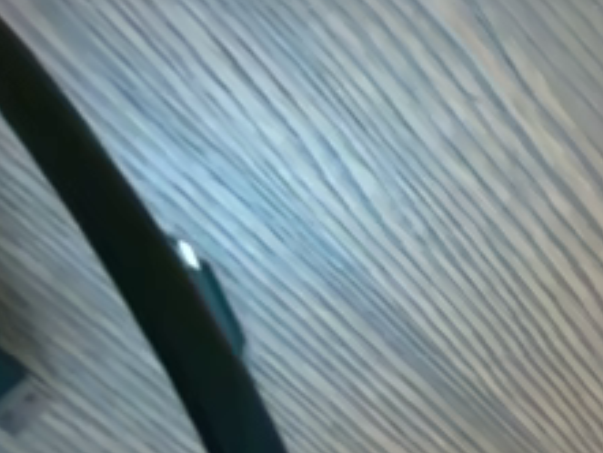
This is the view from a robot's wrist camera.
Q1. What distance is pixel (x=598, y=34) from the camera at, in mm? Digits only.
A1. 243

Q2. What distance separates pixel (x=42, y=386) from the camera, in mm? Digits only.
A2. 209

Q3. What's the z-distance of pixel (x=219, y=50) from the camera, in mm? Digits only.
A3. 214

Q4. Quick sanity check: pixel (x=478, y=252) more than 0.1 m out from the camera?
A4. Yes

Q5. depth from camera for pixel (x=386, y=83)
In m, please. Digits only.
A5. 0.226

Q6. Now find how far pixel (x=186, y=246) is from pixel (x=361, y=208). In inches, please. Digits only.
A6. 1.8

